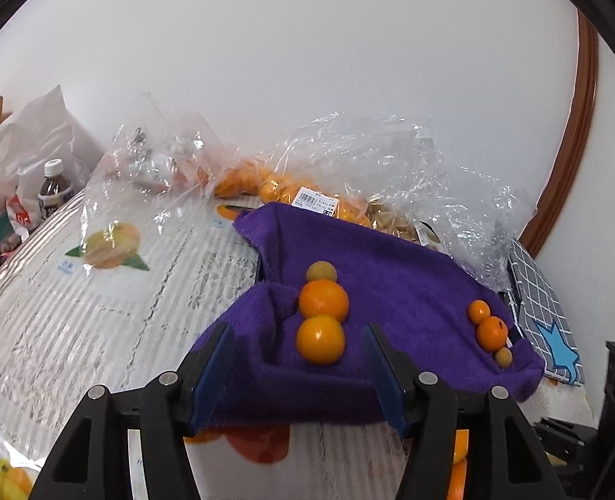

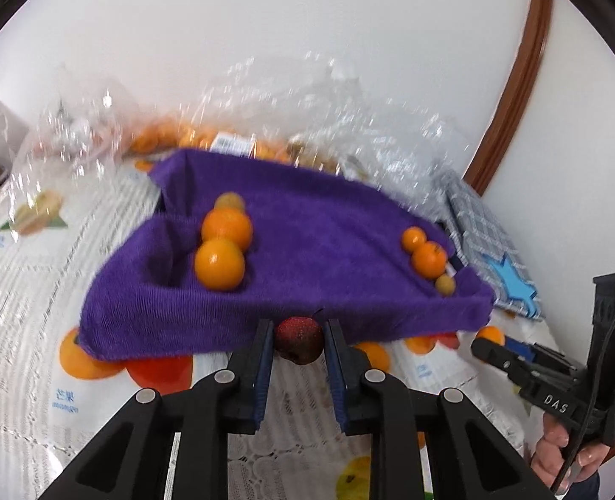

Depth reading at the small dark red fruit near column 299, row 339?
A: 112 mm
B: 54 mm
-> A: 112 mm
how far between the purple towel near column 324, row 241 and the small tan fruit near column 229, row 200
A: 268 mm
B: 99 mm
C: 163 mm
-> B: 99 mm
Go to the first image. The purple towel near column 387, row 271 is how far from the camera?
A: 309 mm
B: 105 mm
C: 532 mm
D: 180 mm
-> A: 309 mm
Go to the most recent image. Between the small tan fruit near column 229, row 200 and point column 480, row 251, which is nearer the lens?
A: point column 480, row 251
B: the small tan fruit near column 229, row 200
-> B: the small tan fruit near column 229, row 200
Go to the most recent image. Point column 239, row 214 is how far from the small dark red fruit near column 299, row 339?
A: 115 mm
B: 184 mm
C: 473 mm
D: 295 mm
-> A: 115 mm
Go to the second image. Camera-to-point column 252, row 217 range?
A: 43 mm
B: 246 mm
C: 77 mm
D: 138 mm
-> B: 246 mm
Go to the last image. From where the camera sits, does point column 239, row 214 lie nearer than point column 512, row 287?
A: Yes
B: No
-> A: Yes
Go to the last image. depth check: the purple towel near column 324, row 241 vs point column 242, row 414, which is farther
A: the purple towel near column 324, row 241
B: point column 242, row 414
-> A: the purple towel near column 324, row 241
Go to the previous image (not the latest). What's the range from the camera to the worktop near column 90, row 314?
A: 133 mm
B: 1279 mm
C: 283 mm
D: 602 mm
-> A: 133 mm
